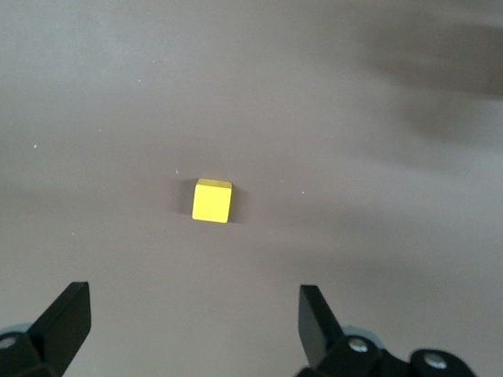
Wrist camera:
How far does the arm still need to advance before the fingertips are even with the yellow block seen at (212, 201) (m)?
Only counting the approach direction, the yellow block seen at (212, 201) is forward of the fingertip plane by 0.332m.
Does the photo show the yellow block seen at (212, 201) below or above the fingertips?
The yellow block seen at (212, 201) appears above the fingertips in the photo.
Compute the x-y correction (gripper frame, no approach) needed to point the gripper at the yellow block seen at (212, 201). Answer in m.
The sideways and vertical offset from the gripper's axis to the yellow block seen at (212, 201) is 0.001m to the right and 0.031m down.
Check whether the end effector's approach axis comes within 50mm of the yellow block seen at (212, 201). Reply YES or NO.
YES
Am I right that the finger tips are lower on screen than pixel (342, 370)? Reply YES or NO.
NO.
